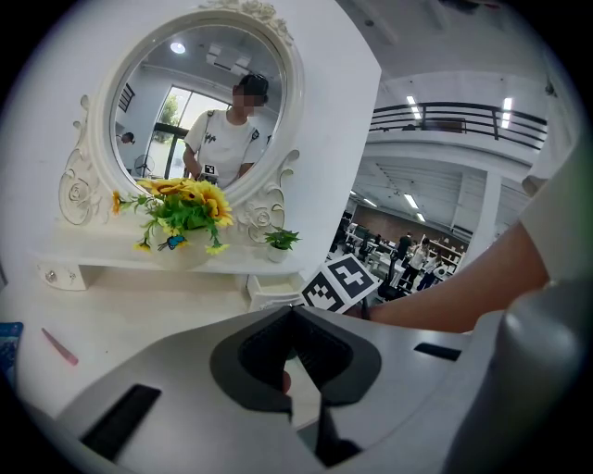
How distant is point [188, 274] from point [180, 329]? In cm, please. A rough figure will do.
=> Around 17 centimetres, point to point.
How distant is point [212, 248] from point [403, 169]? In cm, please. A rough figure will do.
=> Around 387 centimetres, point to point.
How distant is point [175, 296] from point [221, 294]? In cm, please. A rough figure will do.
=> Around 11 centimetres, point to point.
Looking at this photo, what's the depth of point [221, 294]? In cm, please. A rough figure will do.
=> Maybe 31 centimetres.
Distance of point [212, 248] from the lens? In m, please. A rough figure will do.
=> Estimated at 0.20 metres.
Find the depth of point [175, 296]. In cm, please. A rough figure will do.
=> The camera is 25 centimetres from point [175, 296].
